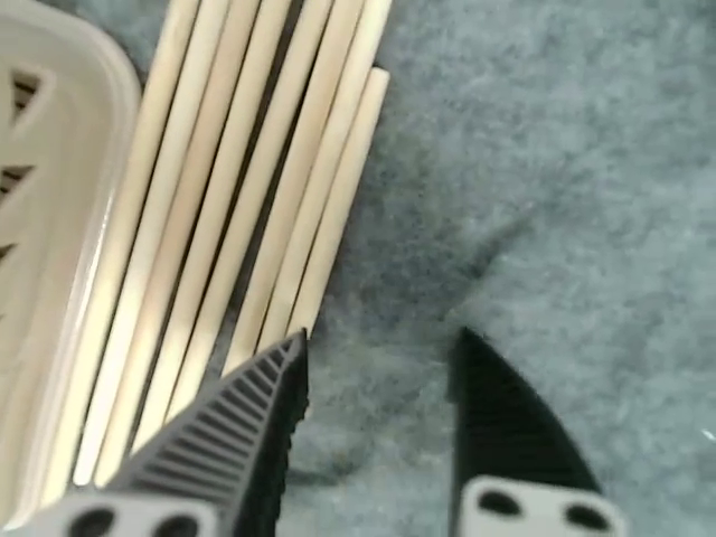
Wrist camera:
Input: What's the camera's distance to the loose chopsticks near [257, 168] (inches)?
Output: The camera is 4.6 in from the loose chopsticks near [257, 168].
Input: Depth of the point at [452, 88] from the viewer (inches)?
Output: That's 4.3 in.
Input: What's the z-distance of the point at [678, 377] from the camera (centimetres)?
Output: Depth: 12.5 cm.
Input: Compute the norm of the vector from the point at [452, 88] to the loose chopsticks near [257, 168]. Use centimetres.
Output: Approximately 4.7 cm.
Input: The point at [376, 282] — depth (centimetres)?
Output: 12.5 cm, roughly.
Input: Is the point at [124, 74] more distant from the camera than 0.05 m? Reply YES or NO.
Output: YES
